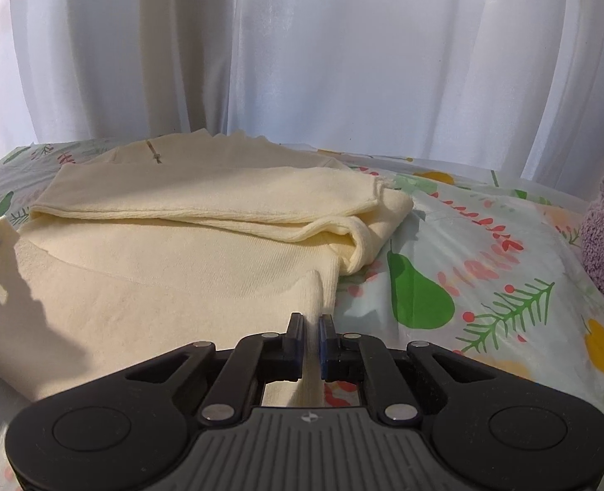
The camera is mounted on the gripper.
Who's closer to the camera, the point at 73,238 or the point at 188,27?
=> the point at 73,238
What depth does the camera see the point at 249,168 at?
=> 35.8 centimeters
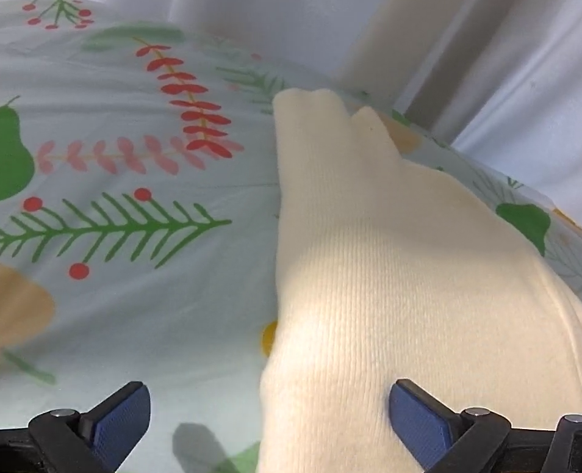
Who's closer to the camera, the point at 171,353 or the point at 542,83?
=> the point at 171,353
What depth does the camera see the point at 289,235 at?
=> 21.4 centimeters
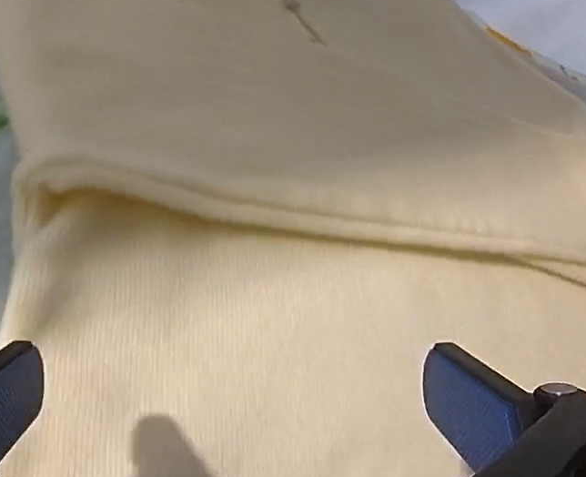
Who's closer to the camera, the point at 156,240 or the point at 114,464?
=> the point at 114,464
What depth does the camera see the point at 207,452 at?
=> 21.4 centimeters
